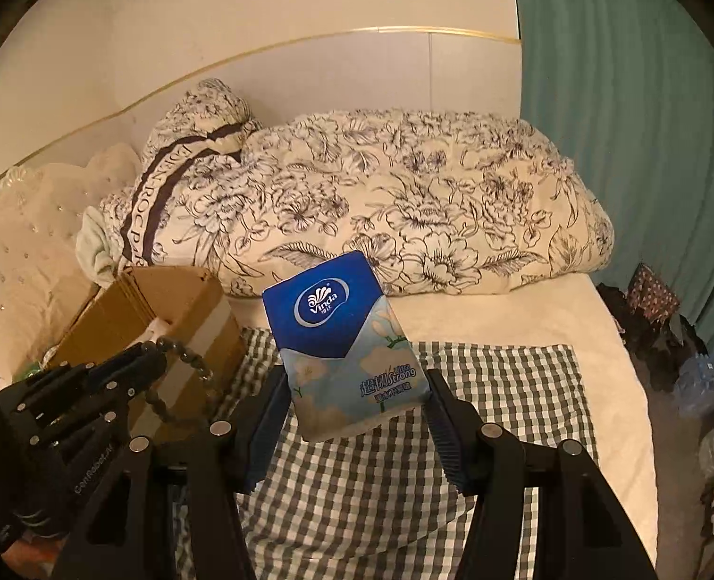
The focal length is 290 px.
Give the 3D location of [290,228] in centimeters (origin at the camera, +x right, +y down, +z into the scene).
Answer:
(-10.8, -10.1, 46.3)

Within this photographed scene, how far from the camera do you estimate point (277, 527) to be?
0.22 meters

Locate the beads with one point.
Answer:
(186,358)

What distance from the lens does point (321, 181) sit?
0.50m

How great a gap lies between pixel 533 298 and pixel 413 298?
0.22 m

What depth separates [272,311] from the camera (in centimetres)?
12.3

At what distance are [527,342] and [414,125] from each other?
51.8cm

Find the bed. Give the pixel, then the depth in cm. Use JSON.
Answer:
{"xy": [498, 311], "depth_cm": 44.2}

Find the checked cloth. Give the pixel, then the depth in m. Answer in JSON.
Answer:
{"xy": [498, 382], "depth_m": 0.331}

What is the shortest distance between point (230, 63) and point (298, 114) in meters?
0.43

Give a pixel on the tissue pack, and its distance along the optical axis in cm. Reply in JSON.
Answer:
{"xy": [345, 344], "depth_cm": 11.1}

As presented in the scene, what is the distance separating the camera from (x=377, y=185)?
0.51m

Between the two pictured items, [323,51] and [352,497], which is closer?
[352,497]

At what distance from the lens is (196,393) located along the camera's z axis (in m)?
0.29

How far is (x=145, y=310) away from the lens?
42.7cm

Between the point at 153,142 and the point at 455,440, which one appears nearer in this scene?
the point at 455,440

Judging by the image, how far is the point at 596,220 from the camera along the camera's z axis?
0.45m

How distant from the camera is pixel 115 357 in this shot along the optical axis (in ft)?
0.44

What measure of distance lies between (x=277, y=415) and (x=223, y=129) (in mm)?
861

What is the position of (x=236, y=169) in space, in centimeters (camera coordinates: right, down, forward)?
(-25.5, -25.6, 54.3)

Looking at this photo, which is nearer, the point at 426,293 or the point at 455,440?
the point at 455,440
